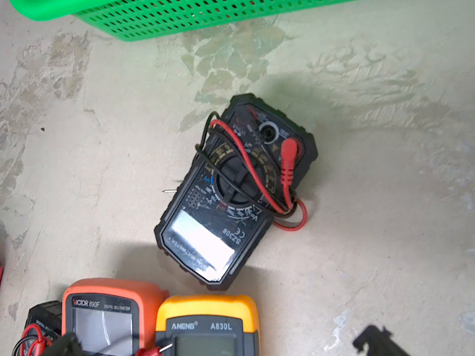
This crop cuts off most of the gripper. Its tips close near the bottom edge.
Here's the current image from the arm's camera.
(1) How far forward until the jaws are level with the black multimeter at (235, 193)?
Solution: I'd say 10.8 centimetres.
